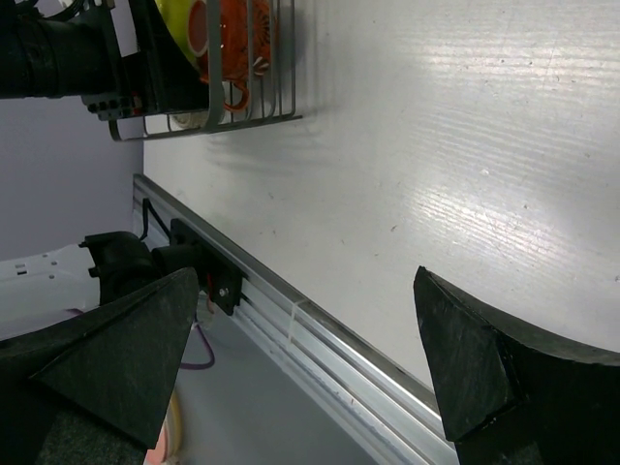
1. How much more distant from the viewpoint is the spot at (369,63) than the spot at (449,37)?
0.050 m
2. I'd like the distance from the camera to the spot at (250,441).
0.526 m
3. How far is the spot at (98,96) located from the spot at (333,389)?
0.354 m
4. What depth would a depth sensor at the camera report for the spot at (573,304)?
0.218 m
5. farther from camera: the spot at (442,61) than the spot at (333,389)? (Y/N)
N
6. Measure the straight-line distance from the spot at (250,441) to the spot at (449,37).
0.535 m
